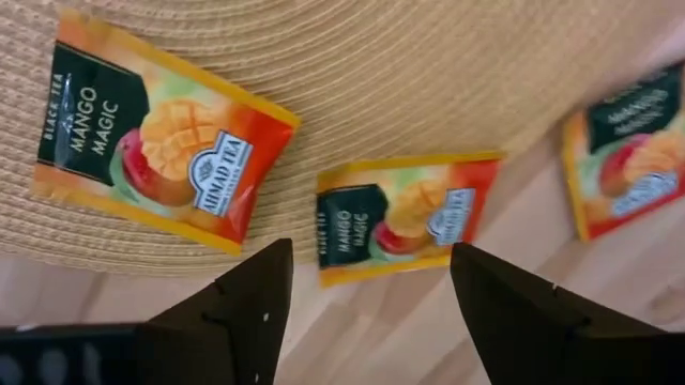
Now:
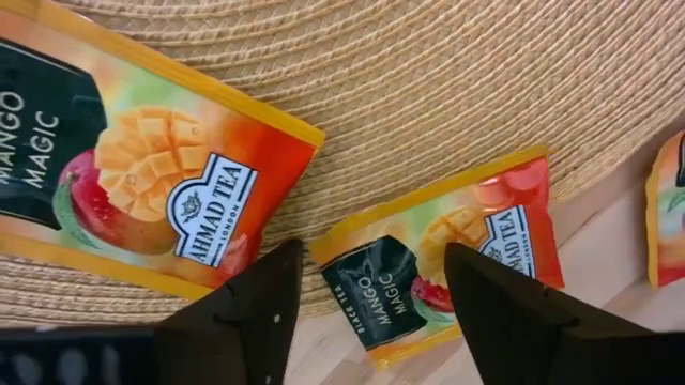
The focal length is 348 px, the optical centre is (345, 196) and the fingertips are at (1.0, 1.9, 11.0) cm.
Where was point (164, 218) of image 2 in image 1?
[186, 178]
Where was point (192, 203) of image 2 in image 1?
[206, 167]
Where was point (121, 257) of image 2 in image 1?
[154, 208]
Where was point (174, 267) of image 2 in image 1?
[192, 217]
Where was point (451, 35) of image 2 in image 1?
[389, 48]
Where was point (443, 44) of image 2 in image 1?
[384, 54]
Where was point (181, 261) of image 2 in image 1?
[197, 212]
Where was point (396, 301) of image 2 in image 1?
[360, 235]
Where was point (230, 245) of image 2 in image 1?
[233, 199]
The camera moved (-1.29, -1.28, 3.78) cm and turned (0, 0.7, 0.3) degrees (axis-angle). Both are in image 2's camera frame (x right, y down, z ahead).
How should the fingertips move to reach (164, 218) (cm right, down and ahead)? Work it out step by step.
Match in image 1: (186, 178)
Lens distortion: small
Without the rotation = (186, 178) rotated by (0, -0.7, -0.3) degrees = (181, 179)
Shift in y = 179 - 218 = -39 px
Pixels from centre = 179 - 196 = -17 px
Depth = (focal length * move down - pixels from centre * move ahead) / shift = (348 * (-1.28) - (-17) * 3.78) / (-39) = (-445.44 - (-64.26)) / (-39) = -381.18 / (-39) = 9.8 cm
Right of the camera = (x - centre x) * depth / focal length = (164 - 345) * 9.8 / 348 = -5.1 cm
Down from the camera = (y - centre y) * depth / focal length = (218 - 196) * 9.8 / 348 = 0.6 cm
Offset = (right, down, depth) - fingertips = (-5.1, 0.6, 9.8) - (1.0, 1.9, 11.0) = (-6.1, -1.3, -1.2) cm
Would the fingertips close on that exact spot? no
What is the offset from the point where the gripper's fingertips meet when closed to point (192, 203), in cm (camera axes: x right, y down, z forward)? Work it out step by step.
Match in image 1: (206, 167)
Lens distortion: small
Without the rotation = (206, 167) rotated by (0, -0.7, -0.3) degrees = (201, 168)
Shift in y = 168 - 203 = -35 px
Pixels from centre = 168 - 196 = -28 px
Depth = (focal length * move down - pixels from centre * move ahead) / shift = (348 * (-1.28) - (-28) * 3.78) / (-35) = (-445.44 - (-105.84)) / (-35) = -339.6 / (-35) = 9.7 cm
Right of the camera = (x - centre x) * depth / focal length = (192 - 345) * 9.7 / 348 = -4.3 cm
Down from the camera = (y - centre y) * depth / focal length = (203 - 196) * 9.7 / 348 = 0.2 cm
Offset = (right, down, depth) - fingertips = (-4.3, 0.2, 9.7) - (1.0, 1.9, 11.0) = (-5.3, -1.7, -1.3) cm
Would the fingertips close on that exact spot? no
